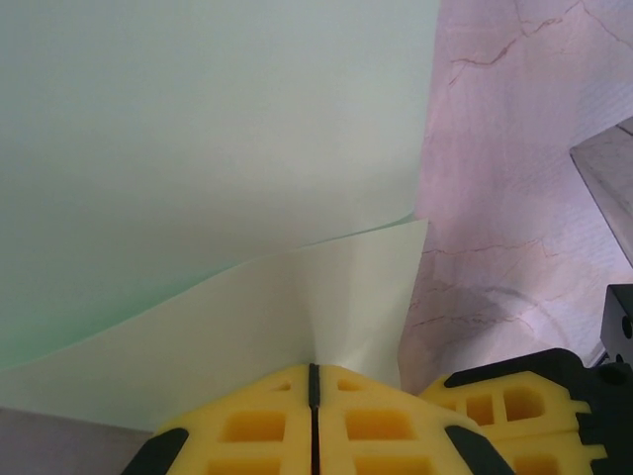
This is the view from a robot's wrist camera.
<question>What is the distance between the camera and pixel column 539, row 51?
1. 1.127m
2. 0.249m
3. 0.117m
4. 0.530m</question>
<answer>3.</answer>
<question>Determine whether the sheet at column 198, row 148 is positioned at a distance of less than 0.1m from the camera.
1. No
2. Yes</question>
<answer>2.</answer>
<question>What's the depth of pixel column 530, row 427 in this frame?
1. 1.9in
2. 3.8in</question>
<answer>2.</answer>
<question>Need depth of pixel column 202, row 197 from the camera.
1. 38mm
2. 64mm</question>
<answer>2.</answer>
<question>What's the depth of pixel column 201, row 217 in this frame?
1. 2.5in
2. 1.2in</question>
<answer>1.</answer>
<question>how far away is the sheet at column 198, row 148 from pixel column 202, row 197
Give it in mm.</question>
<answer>8mm</answer>
